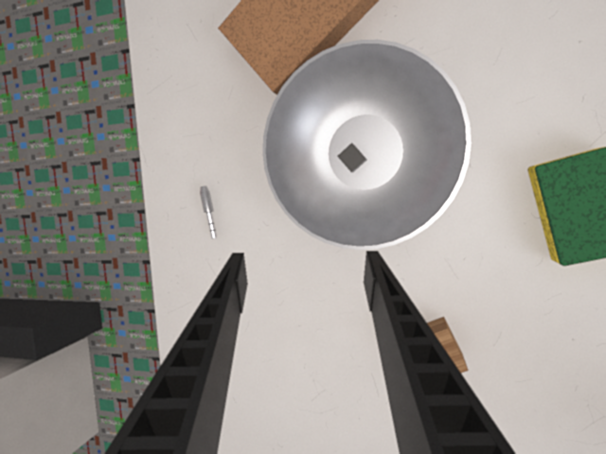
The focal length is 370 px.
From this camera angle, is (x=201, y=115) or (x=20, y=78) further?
(x=20, y=78)

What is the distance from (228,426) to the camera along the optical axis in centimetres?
43.9

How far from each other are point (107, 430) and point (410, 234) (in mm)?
1795

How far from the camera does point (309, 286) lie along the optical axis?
392 millimetres

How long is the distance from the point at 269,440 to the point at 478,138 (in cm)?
39.4

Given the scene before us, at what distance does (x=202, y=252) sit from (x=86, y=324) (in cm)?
130.3

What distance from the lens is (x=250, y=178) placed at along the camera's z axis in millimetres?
395

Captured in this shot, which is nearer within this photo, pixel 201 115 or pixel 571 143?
pixel 571 143

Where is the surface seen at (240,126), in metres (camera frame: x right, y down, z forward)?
(-0.066, -0.107, 0.391)

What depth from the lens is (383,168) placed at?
35.4cm

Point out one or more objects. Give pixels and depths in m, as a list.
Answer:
- plug (207,209): 0.402 m
- bowl (384,127): 0.349 m
- block (352,157): 0.347 m
- sponge (573,205): 0.297 m

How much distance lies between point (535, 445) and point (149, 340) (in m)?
1.41

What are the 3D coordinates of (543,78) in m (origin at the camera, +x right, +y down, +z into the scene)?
(0.206, -0.127, 0.314)

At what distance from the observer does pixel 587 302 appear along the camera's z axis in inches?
12.77

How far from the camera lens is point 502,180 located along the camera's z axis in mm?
331

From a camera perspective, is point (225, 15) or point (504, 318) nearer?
point (504, 318)

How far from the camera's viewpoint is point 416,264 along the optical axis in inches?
14.16

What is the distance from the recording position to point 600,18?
299 mm
